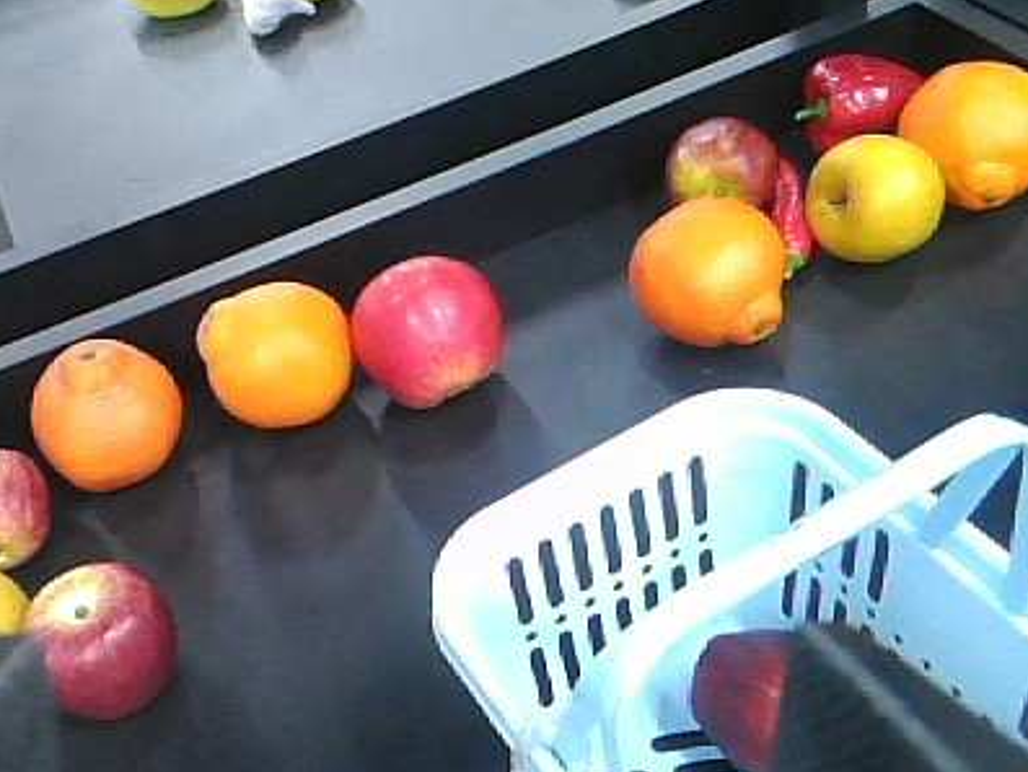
Query: For someone facing the lens head-on, which arm, right or left, could reach the handle at [961, 459] without crossing their body?
Result: left
Query: To focus on the bright red apple at [428, 319] instead of the handle at [961, 459], should a photographer set the lens farther or nearer?
Result: farther
Query: Which side of the handle at [961, 459], right or left from the camera's view, can a gripper come in from sideways with no risk of bumping the bright red apple at [428, 319]?
Result: right
Query: If the picture were flipped upside down, would the handle at [961, 459] be above the bright red apple at [428, 319]?
Result: yes
